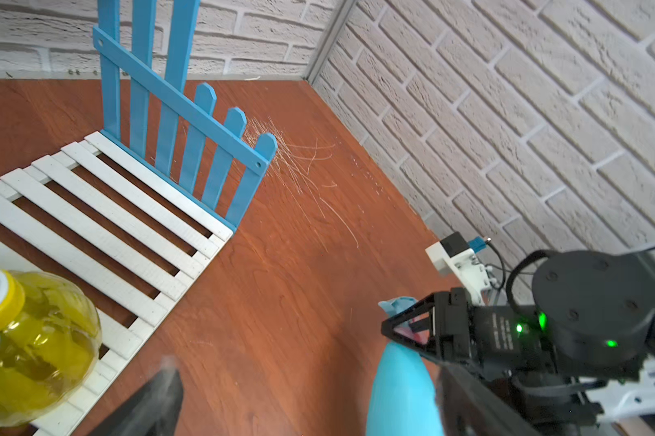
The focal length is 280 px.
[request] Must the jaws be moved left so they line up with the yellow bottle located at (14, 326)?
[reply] Yes.
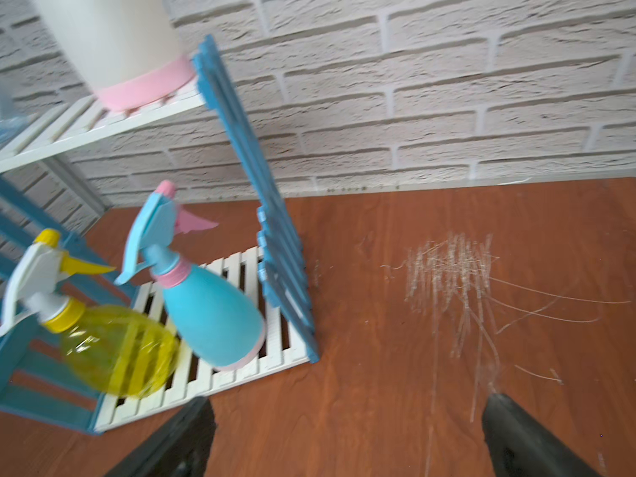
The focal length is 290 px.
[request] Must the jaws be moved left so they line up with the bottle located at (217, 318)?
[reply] Yes.
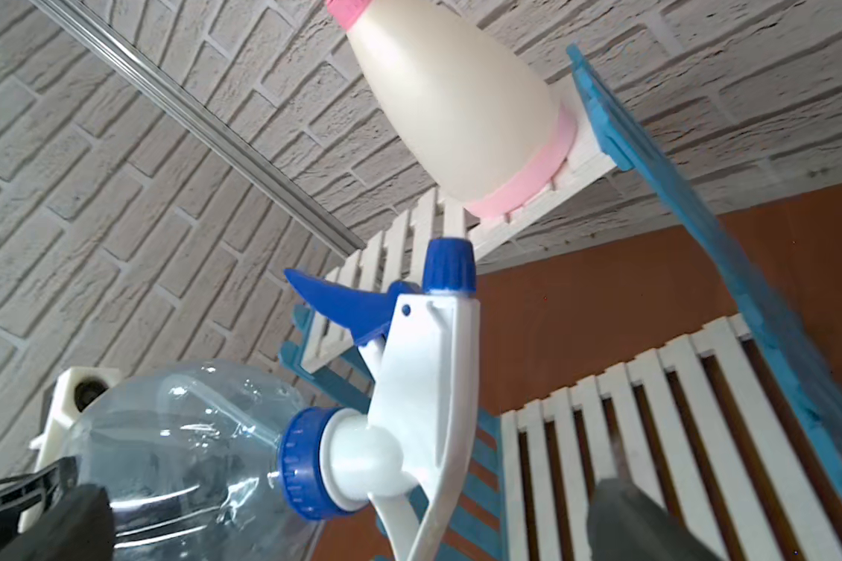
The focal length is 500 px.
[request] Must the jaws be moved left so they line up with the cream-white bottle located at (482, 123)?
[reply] No.
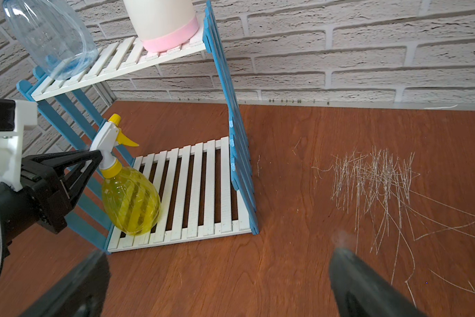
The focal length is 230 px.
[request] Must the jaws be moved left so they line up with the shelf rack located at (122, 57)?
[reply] Yes.
